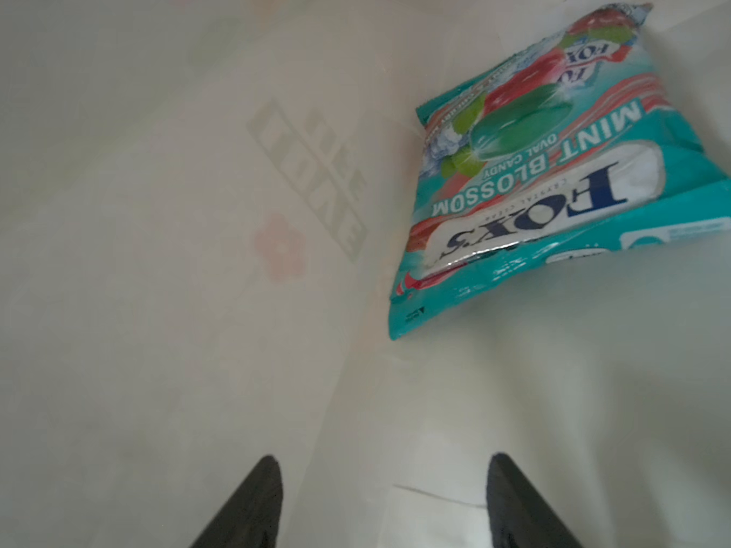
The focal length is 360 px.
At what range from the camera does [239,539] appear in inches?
2.78

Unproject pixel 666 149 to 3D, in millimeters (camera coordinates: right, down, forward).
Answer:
(106, -41, 120)

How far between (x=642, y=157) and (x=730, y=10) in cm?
10.6

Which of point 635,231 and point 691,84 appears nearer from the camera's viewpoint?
point 635,231

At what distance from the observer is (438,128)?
0.216 meters

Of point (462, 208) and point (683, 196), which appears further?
point (462, 208)

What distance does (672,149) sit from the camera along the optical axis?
11.9 cm

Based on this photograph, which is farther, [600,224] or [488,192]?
[488,192]

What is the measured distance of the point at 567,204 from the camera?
13.7cm

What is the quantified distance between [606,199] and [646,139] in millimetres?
25

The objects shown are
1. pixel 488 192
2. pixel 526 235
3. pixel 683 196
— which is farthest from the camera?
pixel 488 192

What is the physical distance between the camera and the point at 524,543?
7.0 cm

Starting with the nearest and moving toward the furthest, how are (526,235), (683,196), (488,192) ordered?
(683,196), (526,235), (488,192)

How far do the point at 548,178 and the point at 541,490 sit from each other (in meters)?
0.115

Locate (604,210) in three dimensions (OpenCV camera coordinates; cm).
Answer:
(8.7, -2.2, 12.7)

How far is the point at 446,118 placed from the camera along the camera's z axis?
0.215 metres

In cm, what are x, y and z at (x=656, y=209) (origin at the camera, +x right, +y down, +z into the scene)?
(9.9, -2.0, 11.7)

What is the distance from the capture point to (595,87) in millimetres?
149

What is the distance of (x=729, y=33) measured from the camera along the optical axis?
15.5 centimetres

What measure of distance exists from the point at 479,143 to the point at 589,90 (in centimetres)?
5.2

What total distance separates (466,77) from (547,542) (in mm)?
260

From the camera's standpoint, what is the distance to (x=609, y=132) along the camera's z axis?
0.450 ft

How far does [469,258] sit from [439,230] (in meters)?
0.026
